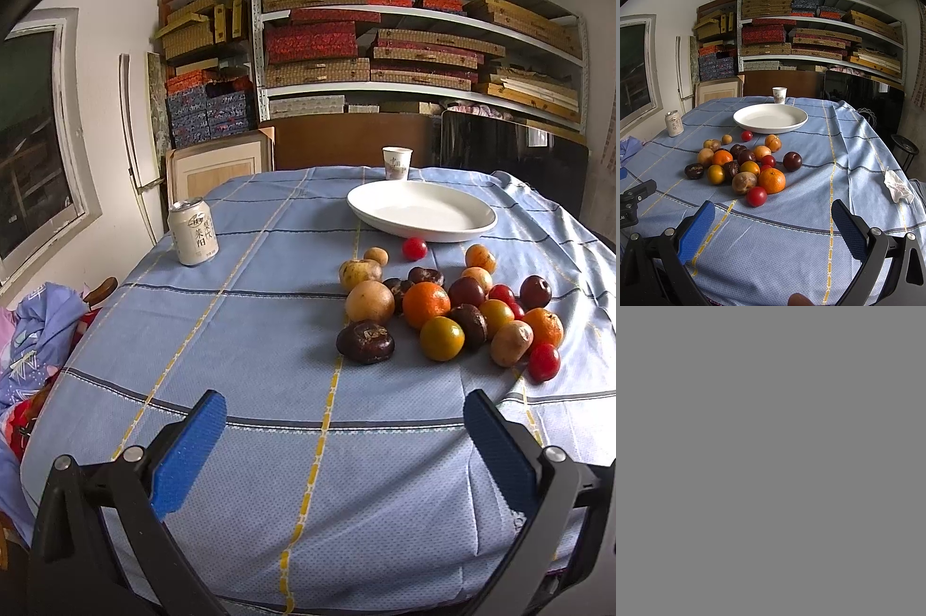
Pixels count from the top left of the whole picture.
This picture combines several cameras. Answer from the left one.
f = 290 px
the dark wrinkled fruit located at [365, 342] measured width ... 4.8 centimetres
